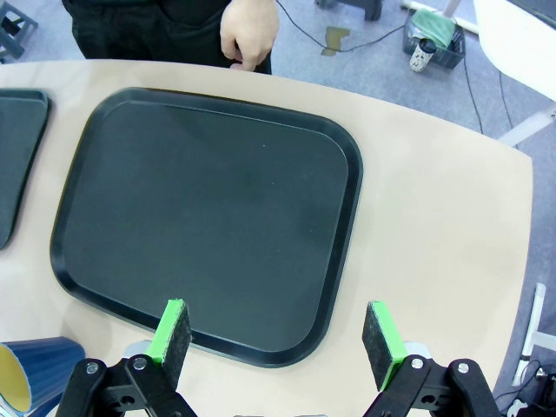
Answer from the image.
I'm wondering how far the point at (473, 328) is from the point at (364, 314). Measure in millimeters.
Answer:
139 millimeters
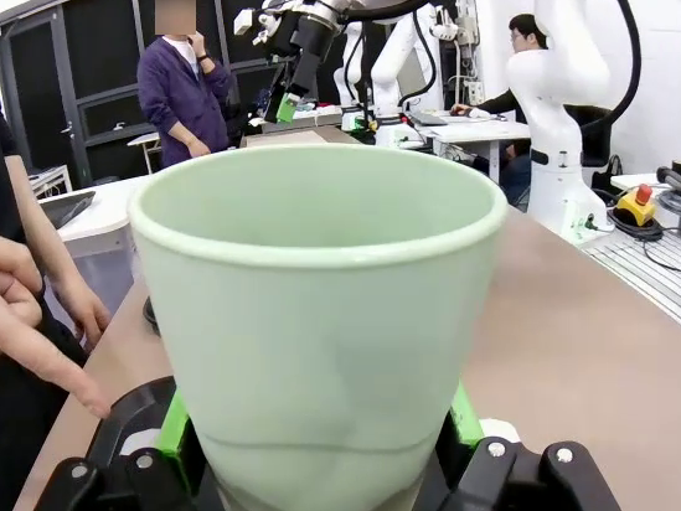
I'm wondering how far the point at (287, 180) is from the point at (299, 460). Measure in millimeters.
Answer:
78 millimeters
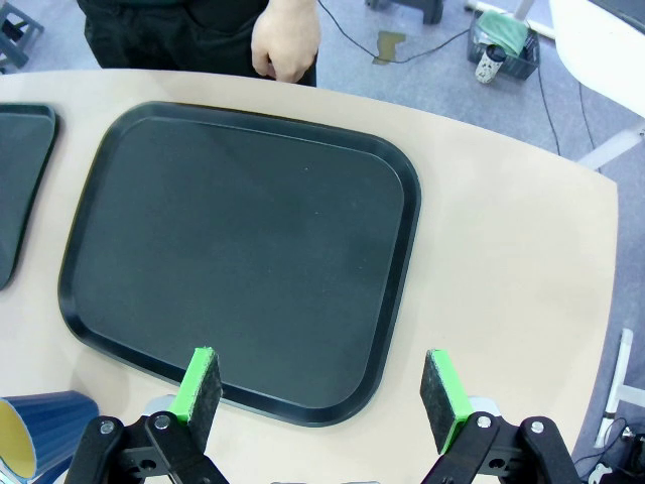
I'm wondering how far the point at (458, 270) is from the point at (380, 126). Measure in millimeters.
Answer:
158 millimeters
